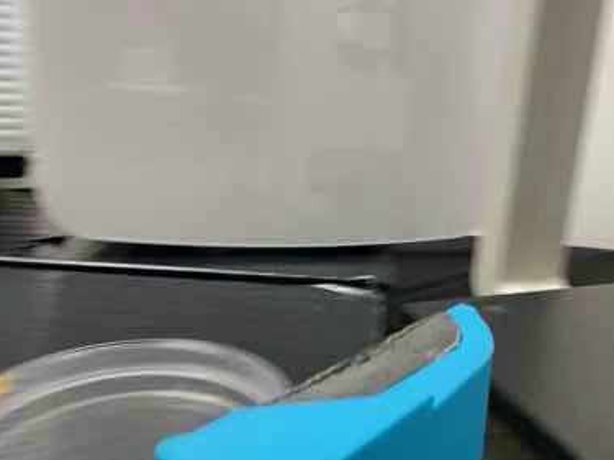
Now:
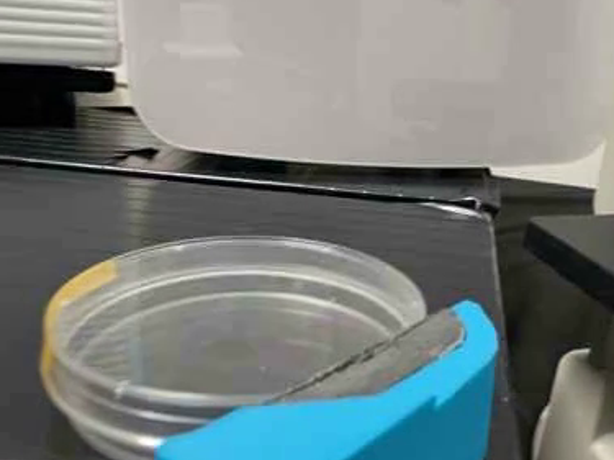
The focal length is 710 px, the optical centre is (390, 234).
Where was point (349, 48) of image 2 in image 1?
[255, 139]
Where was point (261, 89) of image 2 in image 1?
[172, 178]
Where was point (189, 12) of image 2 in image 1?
[100, 110]
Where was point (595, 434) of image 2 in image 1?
out of view
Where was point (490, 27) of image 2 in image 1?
[384, 118]
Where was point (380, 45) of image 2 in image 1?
[284, 135]
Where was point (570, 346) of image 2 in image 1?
hidden
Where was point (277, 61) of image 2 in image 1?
[187, 152]
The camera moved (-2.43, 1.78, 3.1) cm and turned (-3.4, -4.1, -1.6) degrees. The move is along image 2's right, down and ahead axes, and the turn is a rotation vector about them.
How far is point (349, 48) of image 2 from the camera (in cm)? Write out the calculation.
Match in image 1: (255, 139)
Lens distortion: small
Corrected for the turn = (255, 139) rotated by (3.4, 4.1, 1.6) degrees = (309, 94)
Parallax in y = 94 - 48 = 46 px
Pixels from centre = 94 - 234 = -140 px
Depth = (focal length · move down - pixels from centre · move ahead) / parallax = (710 · 1.78 - (-140) · 3.1) / 46 = (1263.8 - (-434)) / 46 = 1697.8 / 46 = 36.9 cm
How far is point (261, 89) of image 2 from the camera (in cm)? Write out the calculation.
Match in image 1: (172, 178)
Lens distortion: small
Corrected for the turn = (172, 178) rotated by (3.4, 4.1, 1.6) degrees = (227, 132)
Parallax in y = 132 - 89 = 43 px
Pixels from centre = 132 - 234 = -102 px
Depth = (focal length · move down - pixels from centre · move ahead) / parallax = (710 · 1.78 - (-102) · 3.1) / 43 = (1263.8 - (-316.2)) / 43 = 1580 / 43 = 36.7 cm
